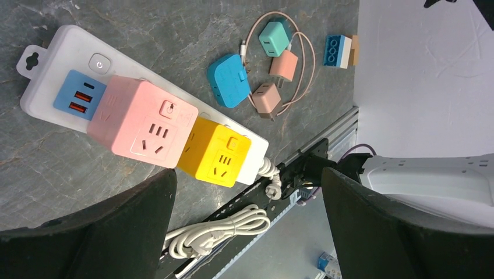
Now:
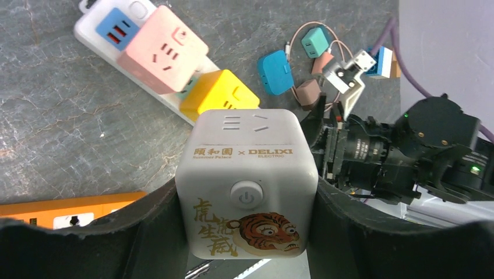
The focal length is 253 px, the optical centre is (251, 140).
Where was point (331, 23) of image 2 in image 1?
[292, 11]
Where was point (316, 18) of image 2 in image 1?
[276, 6]
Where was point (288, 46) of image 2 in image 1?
[243, 46]
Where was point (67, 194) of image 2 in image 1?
out of view
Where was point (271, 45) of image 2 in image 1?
[223, 47]
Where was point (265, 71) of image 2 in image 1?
[218, 82]
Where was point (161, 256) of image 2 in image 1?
on the gripper
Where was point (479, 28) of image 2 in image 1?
[433, 20]
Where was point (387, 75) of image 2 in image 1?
[345, 66]
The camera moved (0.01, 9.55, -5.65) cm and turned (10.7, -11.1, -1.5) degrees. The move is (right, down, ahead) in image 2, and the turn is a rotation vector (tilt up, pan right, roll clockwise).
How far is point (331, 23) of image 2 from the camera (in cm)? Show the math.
Match in image 1: (292, 11)
Lens distortion: small
Without the rotation = (292, 11) rotated by (-10.7, 11.1, 1.5) degrees = (342, 63)
Disparity in y = 63 - 23 = 40 px
Pixels from centre = 63 - 140 = -77 px
Depth = (focal length * move down - pixels from centre * move ahead) / disparity = (253 * 9.55 - (-77) * (-5.65)) / 40 = (2416.15 - 435.05) / 40 = 1981.1 / 40 = 49.5 cm
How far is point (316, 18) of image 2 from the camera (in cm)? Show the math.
Match in image 1: (276, 6)
Lens distortion: small
Without the rotation = (276, 6) rotated by (-10.7, 11.1, 1.5) degrees = (326, 59)
Disparity in y = 59 - 18 = 41 px
Pixels from centre = 59 - 140 = -81 px
Depth = (focal length * move down - pixels from centre * move ahead) / disparity = (253 * 9.55 - (-81) * (-5.65)) / 41 = (2416.15 - 457.65) / 41 = 1958.5 / 41 = 47.8 cm
